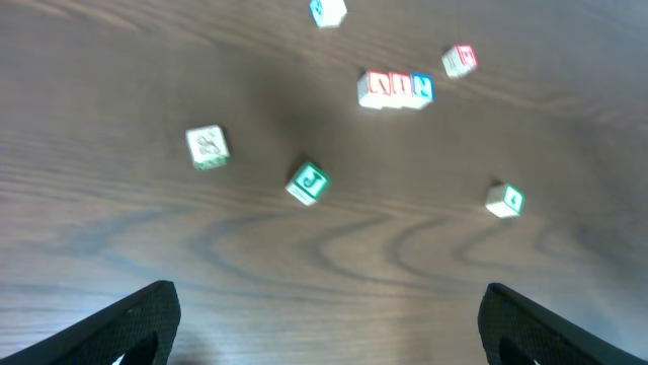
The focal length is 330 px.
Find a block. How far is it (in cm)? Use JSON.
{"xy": [206, 138], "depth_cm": 30.4}
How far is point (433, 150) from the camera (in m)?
0.429
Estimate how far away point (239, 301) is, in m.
0.311
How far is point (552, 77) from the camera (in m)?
0.548
